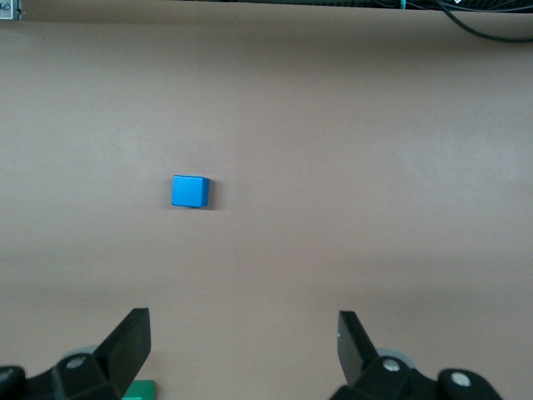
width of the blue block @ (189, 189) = 2.2 inches
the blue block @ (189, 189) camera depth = 20.4 inches
